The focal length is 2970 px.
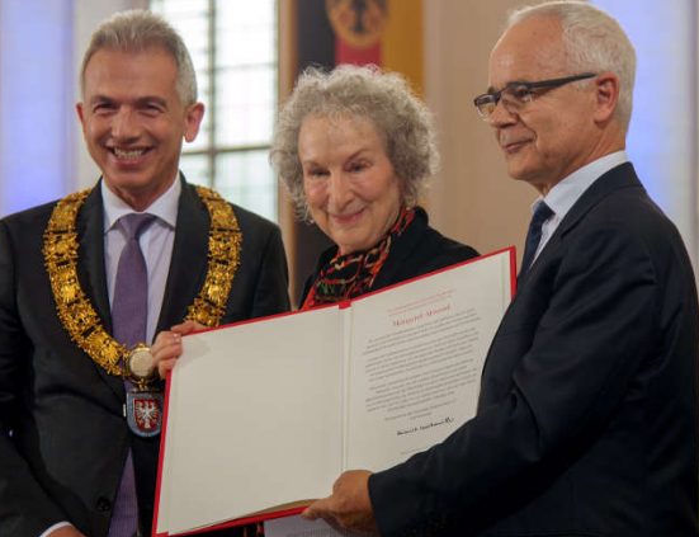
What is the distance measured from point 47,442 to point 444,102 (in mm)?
16118

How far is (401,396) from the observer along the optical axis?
6.36 metres

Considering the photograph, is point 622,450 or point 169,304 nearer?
point 622,450

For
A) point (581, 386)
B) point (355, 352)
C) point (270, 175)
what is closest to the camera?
point (581, 386)

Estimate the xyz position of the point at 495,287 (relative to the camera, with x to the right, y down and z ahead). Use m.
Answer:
(0.31, 0.04, 6.23)

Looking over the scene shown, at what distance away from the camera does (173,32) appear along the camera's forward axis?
7517 millimetres

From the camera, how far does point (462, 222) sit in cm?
2271

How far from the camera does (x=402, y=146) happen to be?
24.7 ft

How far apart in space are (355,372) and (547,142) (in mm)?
813

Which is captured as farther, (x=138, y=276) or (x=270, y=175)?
(x=270, y=175)

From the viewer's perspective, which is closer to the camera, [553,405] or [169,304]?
[553,405]

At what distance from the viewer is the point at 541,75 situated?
240 inches

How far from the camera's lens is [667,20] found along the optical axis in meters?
21.8

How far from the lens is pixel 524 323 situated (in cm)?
572

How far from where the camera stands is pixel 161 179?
7394mm

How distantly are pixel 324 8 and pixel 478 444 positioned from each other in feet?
55.6

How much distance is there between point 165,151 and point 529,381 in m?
2.09

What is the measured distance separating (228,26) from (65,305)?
19.3m

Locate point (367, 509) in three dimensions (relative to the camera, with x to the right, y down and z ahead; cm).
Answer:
(4, 48, 591)

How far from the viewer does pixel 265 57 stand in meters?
26.0

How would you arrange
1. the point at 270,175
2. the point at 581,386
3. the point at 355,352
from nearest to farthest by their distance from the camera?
the point at 581,386
the point at 355,352
the point at 270,175

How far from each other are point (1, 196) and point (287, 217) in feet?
7.41

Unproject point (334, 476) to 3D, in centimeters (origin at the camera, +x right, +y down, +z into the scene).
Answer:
(-3, 45, 636)
